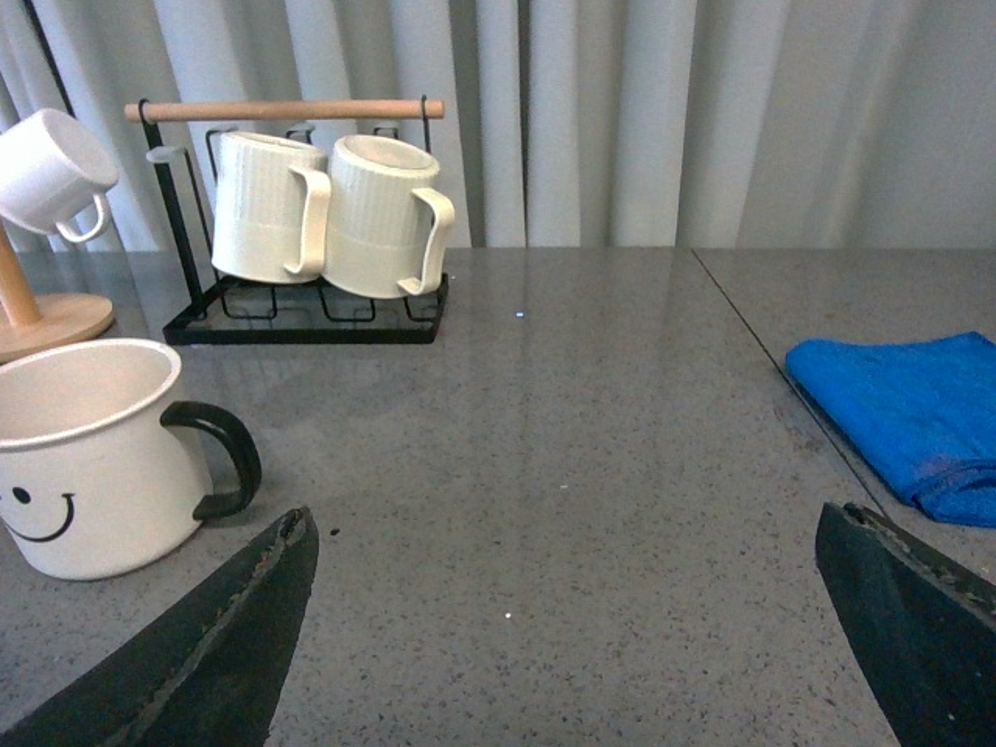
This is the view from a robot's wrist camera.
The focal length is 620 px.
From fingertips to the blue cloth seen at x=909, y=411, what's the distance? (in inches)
Approx. 14.3 in.
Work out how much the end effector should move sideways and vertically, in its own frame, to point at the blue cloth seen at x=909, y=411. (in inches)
9.5 in to the right and 5.2 in down.
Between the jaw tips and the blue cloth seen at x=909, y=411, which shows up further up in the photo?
The blue cloth seen at x=909, y=411.
